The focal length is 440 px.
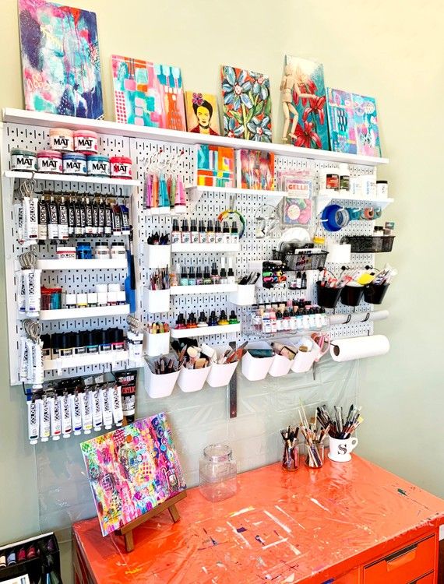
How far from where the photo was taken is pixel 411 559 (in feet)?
4.75

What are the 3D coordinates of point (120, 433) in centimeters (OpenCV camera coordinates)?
(-33, 46, 143)

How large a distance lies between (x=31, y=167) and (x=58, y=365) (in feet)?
1.88

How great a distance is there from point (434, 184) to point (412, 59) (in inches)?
23.6

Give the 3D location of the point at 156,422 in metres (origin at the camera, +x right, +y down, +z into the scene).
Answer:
(-0.23, 0.45, 1.53)

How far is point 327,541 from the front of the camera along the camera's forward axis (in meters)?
1.33

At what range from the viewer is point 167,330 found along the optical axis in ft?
4.86

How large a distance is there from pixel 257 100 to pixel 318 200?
46 centimetres

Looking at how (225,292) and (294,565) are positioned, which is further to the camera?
(225,292)

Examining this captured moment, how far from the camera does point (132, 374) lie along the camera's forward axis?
4.90 ft

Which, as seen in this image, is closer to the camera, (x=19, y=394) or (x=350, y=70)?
(x=19, y=394)

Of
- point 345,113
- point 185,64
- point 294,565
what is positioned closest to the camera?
point 294,565

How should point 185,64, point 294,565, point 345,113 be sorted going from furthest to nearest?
point 345,113
point 185,64
point 294,565

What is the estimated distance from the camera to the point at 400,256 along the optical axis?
2178mm

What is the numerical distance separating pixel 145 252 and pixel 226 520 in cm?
92

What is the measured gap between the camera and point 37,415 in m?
1.33

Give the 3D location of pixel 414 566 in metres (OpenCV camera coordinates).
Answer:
(0.63, 0.91, 1.46)

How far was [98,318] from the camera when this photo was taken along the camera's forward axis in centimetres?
146

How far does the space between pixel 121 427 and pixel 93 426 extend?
0.10 meters

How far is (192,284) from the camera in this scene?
5.00 ft

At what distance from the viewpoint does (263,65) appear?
67.7 inches

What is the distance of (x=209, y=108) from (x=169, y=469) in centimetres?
127

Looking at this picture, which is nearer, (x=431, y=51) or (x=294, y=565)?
(x=294, y=565)
